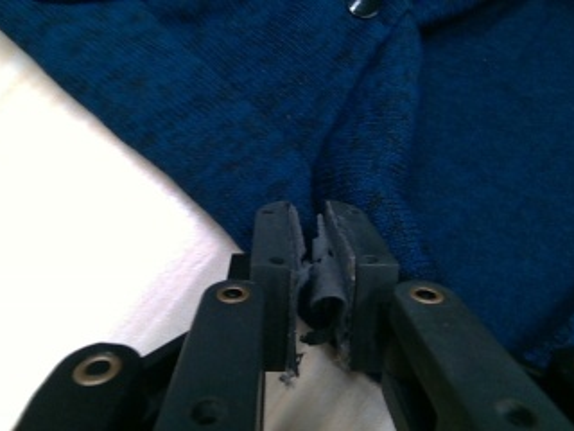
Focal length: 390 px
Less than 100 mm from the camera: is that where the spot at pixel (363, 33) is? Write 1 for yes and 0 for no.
0
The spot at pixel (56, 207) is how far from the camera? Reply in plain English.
I'd say 121 mm.
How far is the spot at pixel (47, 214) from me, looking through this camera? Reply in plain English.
The camera is 120 mm from the spot at pixel (47, 214).
